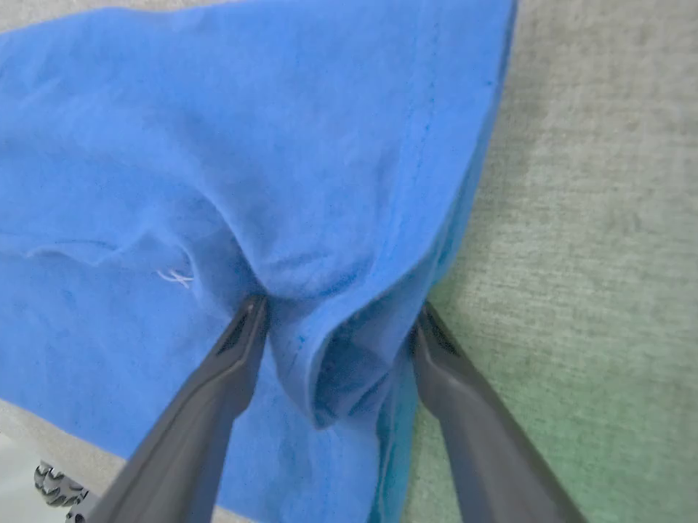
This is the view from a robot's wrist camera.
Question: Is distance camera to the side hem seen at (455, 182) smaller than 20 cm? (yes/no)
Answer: yes

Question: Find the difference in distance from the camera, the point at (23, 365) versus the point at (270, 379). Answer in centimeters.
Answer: 3.9 cm

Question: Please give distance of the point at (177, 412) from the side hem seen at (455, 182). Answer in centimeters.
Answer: 7.2 cm

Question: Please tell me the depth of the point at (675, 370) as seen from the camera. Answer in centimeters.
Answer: 7.5 cm

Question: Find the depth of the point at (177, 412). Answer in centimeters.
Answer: 6.6 cm

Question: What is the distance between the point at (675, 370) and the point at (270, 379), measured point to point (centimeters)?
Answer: 9.8 cm

